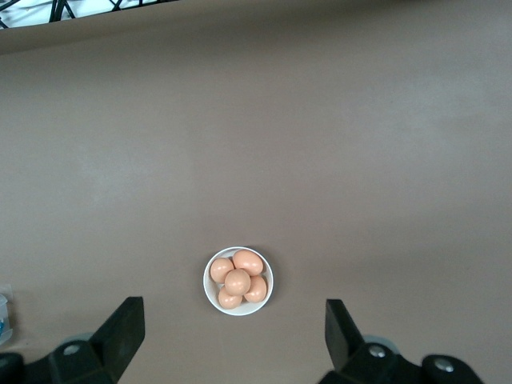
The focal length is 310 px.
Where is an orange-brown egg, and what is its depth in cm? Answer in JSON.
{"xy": [257, 292], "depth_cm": 51.9}
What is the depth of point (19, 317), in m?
0.579
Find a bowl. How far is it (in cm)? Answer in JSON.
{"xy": [212, 287], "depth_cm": 53.7}
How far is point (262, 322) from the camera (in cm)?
57.4
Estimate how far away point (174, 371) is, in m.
0.578
